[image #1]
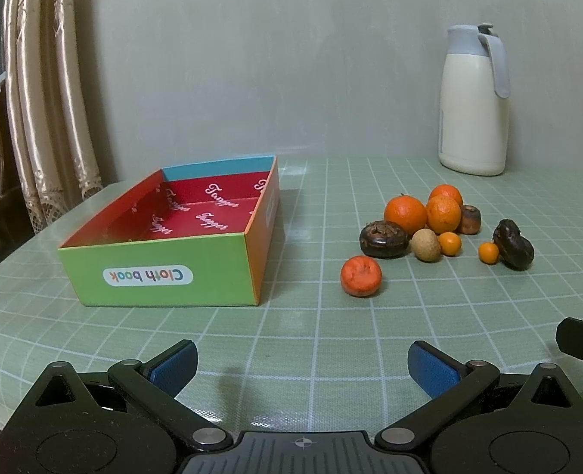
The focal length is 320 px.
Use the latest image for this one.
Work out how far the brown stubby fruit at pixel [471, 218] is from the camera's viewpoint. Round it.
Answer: About 29 cm.
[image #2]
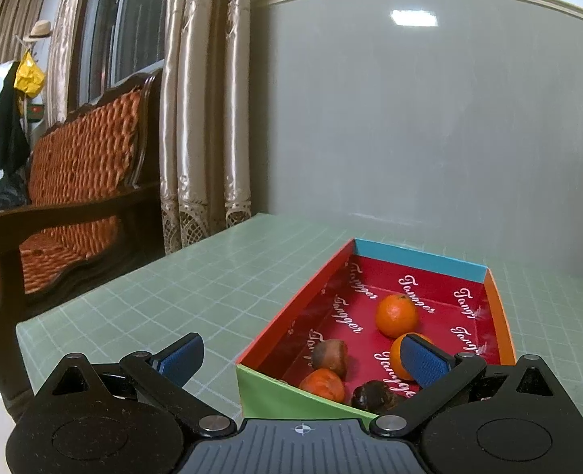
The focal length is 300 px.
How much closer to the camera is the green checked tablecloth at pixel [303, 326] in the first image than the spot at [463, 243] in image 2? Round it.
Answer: 30 cm.
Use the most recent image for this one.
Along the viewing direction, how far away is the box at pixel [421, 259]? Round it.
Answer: About 31 cm.
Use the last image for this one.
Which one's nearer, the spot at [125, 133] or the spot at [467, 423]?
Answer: The spot at [467, 423].
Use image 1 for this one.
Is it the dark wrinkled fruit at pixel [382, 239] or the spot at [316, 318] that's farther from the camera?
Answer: The dark wrinkled fruit at pixel [382, 239].
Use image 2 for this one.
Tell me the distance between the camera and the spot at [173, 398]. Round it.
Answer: About 7 cm.
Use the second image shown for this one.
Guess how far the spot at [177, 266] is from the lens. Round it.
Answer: About 40 cm.
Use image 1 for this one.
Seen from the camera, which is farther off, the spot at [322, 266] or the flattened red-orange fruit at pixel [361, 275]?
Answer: The spot at [322, 266].
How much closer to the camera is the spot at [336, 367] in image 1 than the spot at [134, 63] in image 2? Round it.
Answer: 100 cm.
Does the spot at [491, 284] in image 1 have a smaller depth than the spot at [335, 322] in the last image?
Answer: Yep.
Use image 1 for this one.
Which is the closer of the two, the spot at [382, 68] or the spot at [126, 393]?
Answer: The spot at [126, 393].
